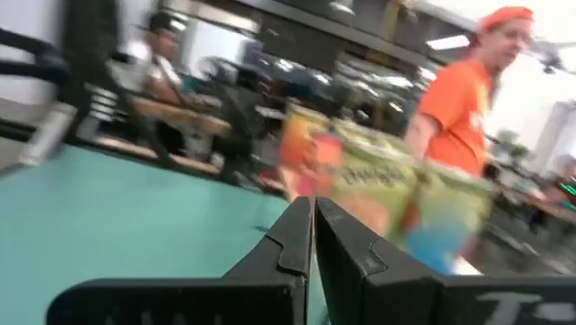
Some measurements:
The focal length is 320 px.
For the log: distance between the spot at 85,223 and the spot at 89,124 in meters? No need to be exact.
Approx. 0.39 metres
For the log: distance between the spot at 131,120 and the spot at 72,265 in meters? No need to be exact.
Approx. 0.45 metres
For the log: distance between the spot at 507,199 and the spot at 365,26 in meters? No need to be exact.
Approx. 2.63 metres
Could you estimate how far the spot at 507,199 is from the camera in meters? No need to be exact.
Approx. 3.69 metres
Which has the larger depth value, the spot at 72,265 or the spot at 365,26?
The spot at 365,26
Depth estimate for the spot at 85,223, please. I need it in meters. No need to be exact.
Approx. 0.46 metres
